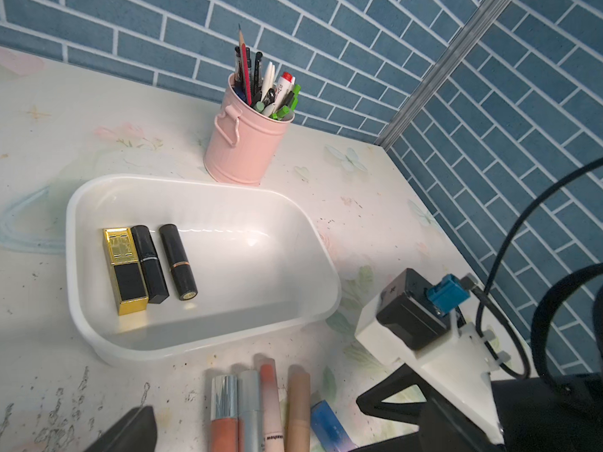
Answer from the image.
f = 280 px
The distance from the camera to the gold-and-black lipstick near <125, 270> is 243 millimeters.
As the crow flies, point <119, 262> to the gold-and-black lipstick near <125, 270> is 9 millimeters.
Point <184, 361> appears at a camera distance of 246 millimeters.
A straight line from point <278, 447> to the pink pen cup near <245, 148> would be 313 millimeters long.
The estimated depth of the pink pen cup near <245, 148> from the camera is 378 millimeters.
